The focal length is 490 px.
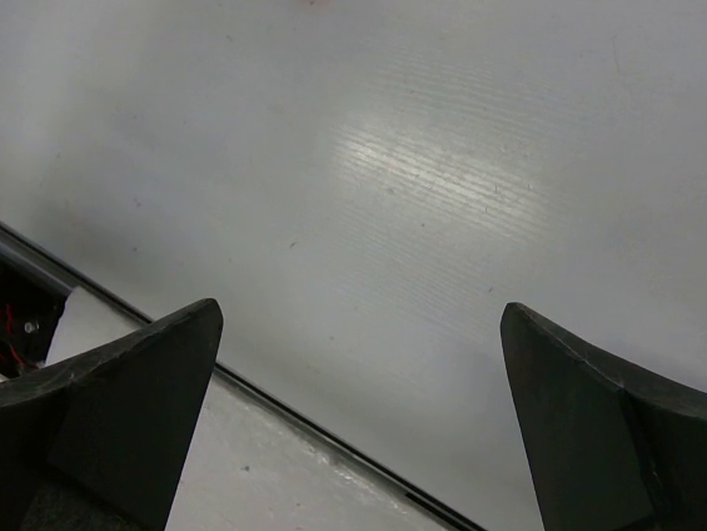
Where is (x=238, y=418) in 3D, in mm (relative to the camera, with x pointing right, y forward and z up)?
(-86, 374, -114)

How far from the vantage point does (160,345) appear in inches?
4.46

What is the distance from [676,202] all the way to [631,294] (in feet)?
0.180

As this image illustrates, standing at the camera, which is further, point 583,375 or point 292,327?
point 292,327

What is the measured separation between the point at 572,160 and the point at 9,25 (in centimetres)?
57.3

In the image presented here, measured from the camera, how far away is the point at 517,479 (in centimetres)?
28.8

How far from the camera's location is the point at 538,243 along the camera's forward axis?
28.3cm

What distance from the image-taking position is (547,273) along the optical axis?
280 millimetres

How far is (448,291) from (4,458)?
261 millimetres

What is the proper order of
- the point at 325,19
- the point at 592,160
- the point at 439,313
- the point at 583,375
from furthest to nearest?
1. the point at 325,19
2. the point at 439,313
3. the point at 592,160
4. the point at 583,375

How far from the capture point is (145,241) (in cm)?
42.4

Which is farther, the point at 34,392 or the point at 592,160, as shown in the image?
the point at 592,160

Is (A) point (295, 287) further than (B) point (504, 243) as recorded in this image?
Yes

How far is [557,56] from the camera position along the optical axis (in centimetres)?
27.9

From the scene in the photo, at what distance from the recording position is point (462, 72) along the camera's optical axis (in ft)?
0.996

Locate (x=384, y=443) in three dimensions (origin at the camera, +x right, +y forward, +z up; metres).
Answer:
(0.021, 0.325, -0.117)

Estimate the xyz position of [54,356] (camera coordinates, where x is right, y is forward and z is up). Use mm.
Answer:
(-274, 463, -83)

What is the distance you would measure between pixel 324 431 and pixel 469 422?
0.104 m

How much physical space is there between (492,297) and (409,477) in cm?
12.9

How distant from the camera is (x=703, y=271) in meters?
0.246

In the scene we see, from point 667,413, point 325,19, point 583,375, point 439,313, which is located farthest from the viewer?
point 325,19

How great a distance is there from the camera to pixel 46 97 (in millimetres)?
487

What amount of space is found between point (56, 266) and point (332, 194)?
30.1 centimetres
